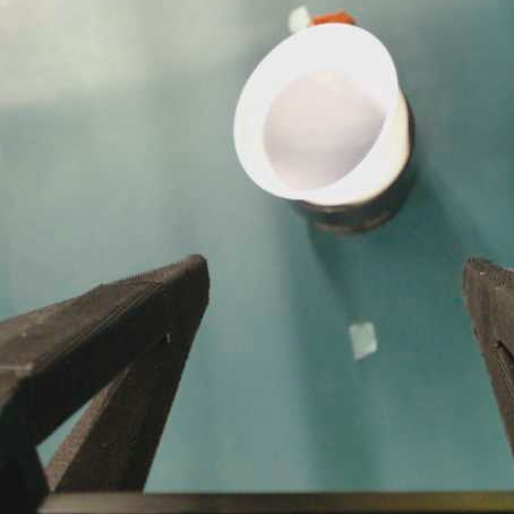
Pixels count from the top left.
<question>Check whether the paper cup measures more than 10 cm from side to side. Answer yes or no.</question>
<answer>No.</answer>
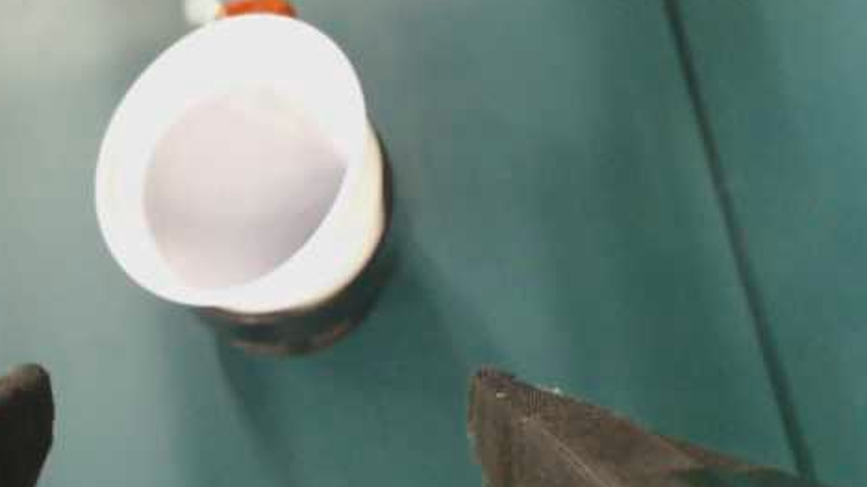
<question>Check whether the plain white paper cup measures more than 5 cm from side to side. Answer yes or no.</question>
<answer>Yes.</answer>
